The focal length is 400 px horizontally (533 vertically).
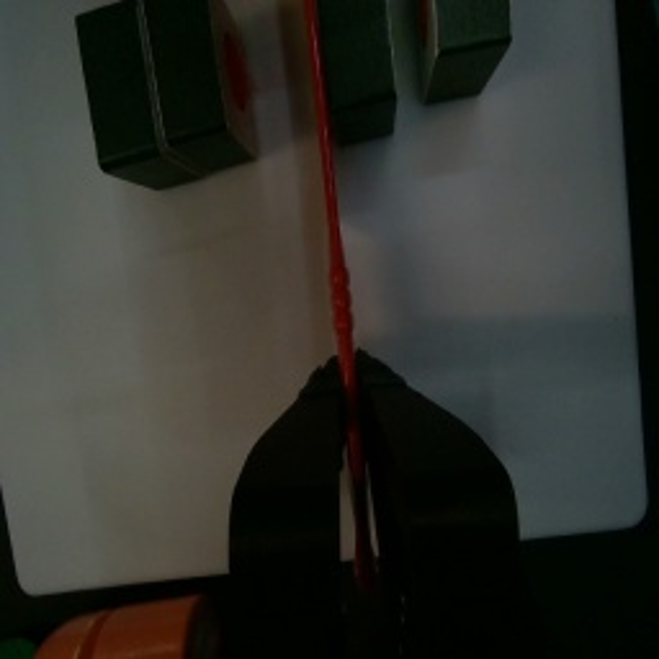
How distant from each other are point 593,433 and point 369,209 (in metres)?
0.106

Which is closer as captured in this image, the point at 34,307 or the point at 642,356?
the point at 642,356

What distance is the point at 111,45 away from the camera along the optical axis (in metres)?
0.120

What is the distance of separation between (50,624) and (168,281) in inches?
5.56

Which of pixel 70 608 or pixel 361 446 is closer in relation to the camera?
pixel 361 446

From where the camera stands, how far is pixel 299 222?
6.20 inches

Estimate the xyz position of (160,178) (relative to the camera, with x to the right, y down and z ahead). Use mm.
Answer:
(-63, -41, 146)

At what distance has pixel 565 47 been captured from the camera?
139mm

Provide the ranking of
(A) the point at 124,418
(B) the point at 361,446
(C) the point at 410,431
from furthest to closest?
(A) the point at 124,418 > (B) the point at 361,446 > (C) the point at 410,431

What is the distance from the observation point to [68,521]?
185 millimetres

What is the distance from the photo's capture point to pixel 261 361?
165 millimetres

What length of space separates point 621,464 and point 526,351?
4.8 cm

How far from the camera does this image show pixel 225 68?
0.125m

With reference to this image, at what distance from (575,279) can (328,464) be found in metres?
0.117

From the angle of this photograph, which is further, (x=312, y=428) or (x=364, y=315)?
(x=364, y=315)

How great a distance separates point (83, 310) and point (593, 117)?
0.685 feet

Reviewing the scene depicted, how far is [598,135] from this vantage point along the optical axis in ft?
0.462

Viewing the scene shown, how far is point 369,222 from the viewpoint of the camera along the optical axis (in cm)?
15.4

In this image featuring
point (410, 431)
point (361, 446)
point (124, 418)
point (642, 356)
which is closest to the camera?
point (410, 431)

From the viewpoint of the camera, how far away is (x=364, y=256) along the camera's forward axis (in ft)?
0.512

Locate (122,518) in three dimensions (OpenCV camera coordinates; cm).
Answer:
(-9.5, 6.4, 18.1)

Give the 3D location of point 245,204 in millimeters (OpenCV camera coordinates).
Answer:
(-34, -37, 160)

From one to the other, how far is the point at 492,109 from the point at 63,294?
7.26 inches
